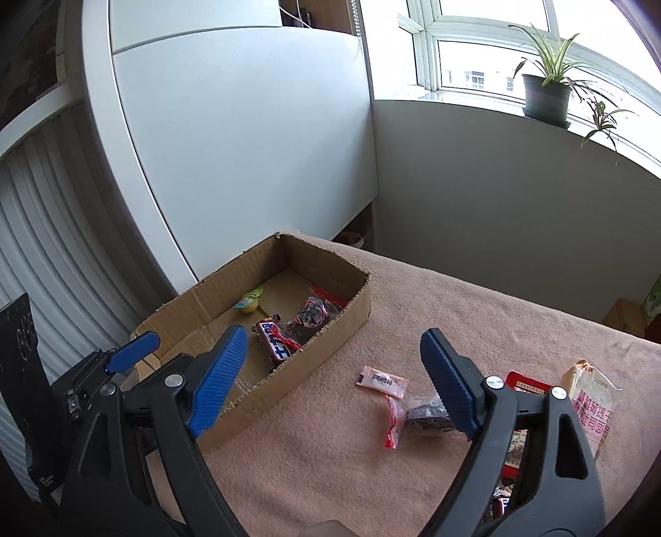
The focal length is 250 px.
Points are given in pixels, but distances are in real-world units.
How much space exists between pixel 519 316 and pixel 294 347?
27.2 cm

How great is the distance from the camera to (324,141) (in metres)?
0.515

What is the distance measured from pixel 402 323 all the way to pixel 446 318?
2.12 inches

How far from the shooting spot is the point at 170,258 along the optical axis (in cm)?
29.7

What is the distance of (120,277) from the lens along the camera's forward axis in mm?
335

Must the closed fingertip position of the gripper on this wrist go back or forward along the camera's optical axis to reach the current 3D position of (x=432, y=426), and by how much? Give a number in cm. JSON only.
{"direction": "forward", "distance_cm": 3.5}

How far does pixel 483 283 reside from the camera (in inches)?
29.26

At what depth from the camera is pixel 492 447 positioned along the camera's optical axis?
4.3cm

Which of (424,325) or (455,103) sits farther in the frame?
(455,103)

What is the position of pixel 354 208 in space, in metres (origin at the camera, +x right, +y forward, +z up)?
(0.065, 0.705, 0.148)

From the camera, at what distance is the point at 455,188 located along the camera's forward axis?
636 millimetres

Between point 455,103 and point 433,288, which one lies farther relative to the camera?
point 455,103

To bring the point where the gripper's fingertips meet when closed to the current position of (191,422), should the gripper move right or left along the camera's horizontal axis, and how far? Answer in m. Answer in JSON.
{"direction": "left", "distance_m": 0.043}

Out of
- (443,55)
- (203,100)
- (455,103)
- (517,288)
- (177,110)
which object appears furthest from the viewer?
(443,55)

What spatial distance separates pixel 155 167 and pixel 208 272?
0.184m

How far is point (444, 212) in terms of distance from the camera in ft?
2.290

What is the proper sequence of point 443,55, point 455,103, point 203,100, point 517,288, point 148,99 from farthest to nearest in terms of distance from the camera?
point 443,55
point 517,288
point 455,103
point 203,100
point 148,99

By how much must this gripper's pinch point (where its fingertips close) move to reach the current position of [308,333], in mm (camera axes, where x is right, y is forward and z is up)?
(-25, 129, -40)

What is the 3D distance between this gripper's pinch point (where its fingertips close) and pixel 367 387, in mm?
131

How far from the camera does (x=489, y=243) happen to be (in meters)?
0.658

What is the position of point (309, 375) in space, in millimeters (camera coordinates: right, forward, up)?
(-23, 243, -118)

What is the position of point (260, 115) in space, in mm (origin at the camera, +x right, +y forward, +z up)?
(-118, 361, 241)

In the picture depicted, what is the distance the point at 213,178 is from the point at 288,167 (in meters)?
0.163

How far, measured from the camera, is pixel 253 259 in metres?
0.333

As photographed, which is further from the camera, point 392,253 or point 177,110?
point 392,253

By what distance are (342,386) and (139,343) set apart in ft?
0.635

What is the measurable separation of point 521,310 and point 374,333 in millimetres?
195
